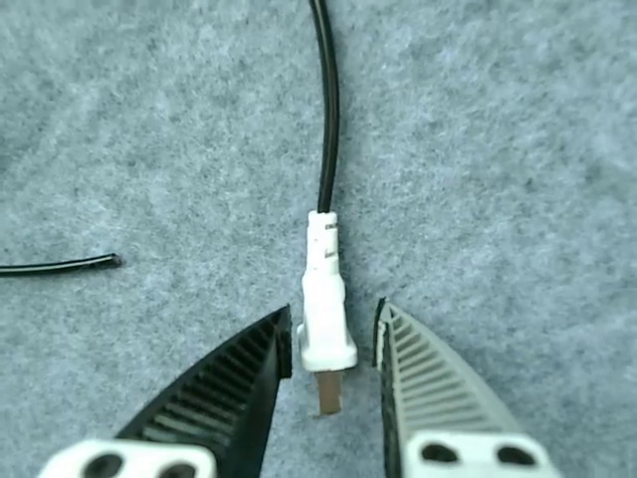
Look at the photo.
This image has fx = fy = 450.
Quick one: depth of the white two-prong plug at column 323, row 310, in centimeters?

11.8 cm.

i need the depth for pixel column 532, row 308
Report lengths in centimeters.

12.3 cm.

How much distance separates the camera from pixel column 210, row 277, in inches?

5.3 in.

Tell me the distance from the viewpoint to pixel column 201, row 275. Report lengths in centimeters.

13.5 cm.

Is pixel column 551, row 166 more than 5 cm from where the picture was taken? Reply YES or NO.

YES.

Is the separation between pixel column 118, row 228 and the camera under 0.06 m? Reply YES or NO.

NO.

